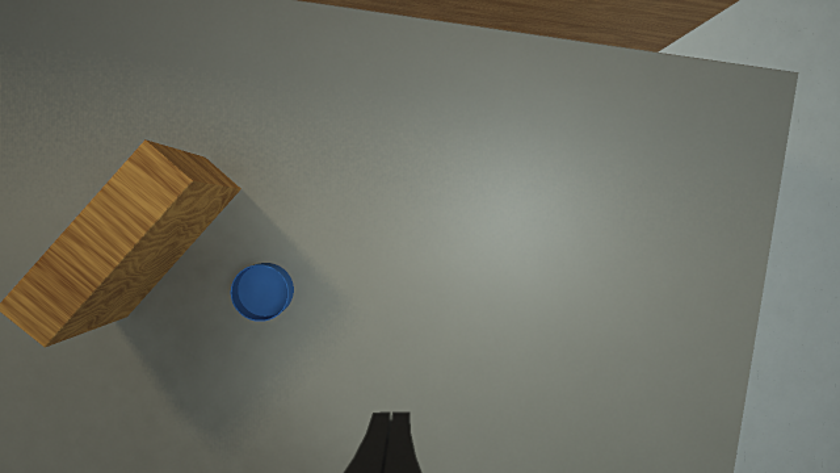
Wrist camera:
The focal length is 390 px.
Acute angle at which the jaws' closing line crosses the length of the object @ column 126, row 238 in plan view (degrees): 47
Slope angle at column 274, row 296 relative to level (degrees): 0
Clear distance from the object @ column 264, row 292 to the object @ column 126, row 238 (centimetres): 7
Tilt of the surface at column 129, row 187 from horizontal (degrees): 0
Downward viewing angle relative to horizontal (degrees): 86
